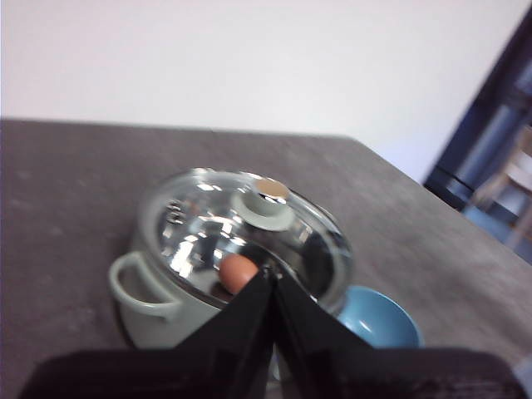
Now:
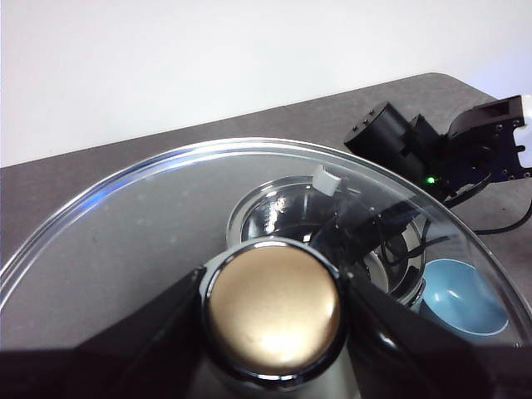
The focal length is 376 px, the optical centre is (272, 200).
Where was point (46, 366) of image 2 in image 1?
on the gripper
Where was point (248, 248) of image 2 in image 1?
moved
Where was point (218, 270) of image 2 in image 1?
moved
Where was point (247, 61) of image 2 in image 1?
[182, 73]
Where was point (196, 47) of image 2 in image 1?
[132, 42]
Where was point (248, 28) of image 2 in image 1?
[191, 40]
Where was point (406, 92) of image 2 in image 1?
[325, 146]
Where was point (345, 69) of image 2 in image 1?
[275, 111]
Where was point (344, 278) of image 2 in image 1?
on the gripper
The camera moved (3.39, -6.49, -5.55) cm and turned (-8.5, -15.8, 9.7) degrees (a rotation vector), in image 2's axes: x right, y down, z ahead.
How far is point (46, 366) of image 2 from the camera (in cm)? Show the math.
In image 1: it moves with the camera, so can't triangulate
Depth by eye ≈ 5.5 cm
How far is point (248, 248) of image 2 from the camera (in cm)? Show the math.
In image 1: it moved, so can't triangulate
Depth by eye ≈ 11.3 cm
